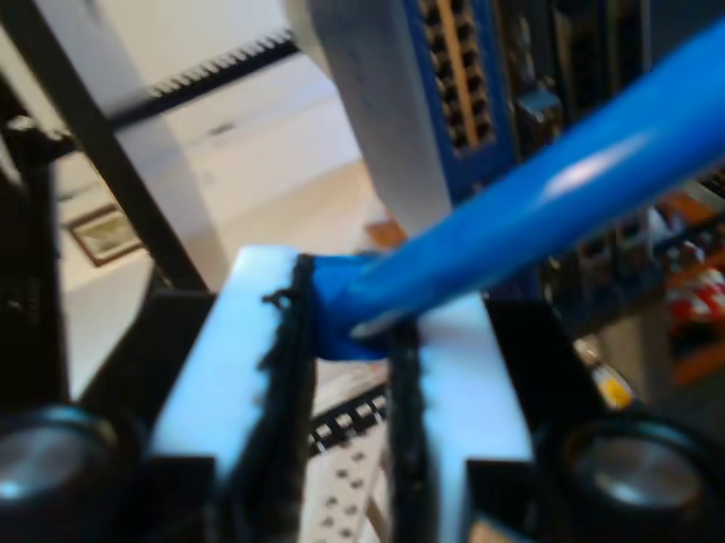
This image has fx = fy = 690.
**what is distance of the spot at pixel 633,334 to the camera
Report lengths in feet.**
5.1

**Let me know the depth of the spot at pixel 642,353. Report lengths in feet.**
5.1

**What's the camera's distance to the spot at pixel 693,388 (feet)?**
5.6

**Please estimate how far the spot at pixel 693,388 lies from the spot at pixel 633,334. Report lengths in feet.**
1.0

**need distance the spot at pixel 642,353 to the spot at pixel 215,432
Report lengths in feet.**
5.3

